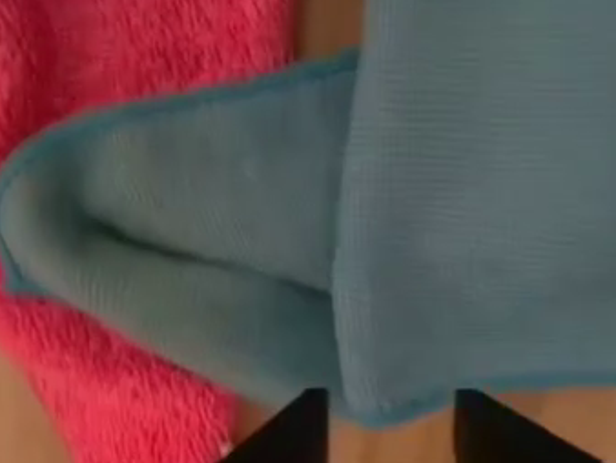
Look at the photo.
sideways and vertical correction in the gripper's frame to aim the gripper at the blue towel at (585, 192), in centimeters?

Move the gripper 4.5 cm to the right and 3.6 cm up.

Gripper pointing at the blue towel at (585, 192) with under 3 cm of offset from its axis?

Nope

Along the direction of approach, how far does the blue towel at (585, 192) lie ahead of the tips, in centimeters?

Roughly 4.4 cm ahead of the tips.

